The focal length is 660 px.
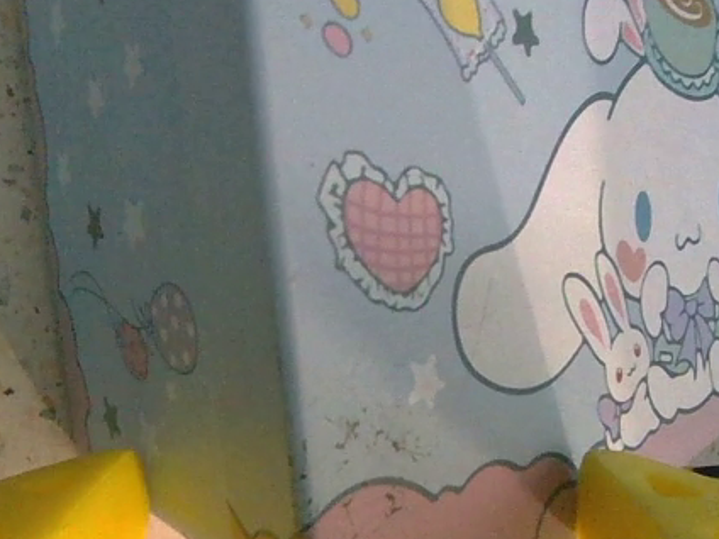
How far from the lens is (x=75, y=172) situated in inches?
3.85

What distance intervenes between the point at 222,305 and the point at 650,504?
53mm

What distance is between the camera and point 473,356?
0.080 metres

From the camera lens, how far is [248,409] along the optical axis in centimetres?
6.9

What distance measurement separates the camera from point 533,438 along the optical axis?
0.287ft

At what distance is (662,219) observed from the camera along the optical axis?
0.367 feet

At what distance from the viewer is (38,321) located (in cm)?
11.9

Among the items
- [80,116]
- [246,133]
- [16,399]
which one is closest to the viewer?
[246,133]

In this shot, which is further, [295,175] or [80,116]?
[80,116]

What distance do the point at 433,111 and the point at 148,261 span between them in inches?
1.56

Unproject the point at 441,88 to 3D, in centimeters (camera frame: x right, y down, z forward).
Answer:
(1.0, -2.1, 7.7)

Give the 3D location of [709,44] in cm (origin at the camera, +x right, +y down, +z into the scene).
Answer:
(6.7, -4.3, 12.6)

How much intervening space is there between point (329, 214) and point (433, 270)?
0.050 feet

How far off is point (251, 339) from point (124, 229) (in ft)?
0.101

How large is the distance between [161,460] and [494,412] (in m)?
0.044

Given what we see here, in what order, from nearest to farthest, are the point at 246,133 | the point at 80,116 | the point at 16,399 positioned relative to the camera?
the point at 246,133
the point at 80,116
the point at 16,399

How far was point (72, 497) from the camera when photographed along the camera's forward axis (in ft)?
0.248

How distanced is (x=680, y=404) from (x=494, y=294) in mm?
56

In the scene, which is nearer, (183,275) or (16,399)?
(183,275)

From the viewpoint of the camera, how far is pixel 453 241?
7.8 centimetres

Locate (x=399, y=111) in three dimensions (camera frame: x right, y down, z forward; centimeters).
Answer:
(0.4, -1.8, 7.3)

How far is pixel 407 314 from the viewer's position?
0.073 metres

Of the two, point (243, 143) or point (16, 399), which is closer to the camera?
point (243, 143)
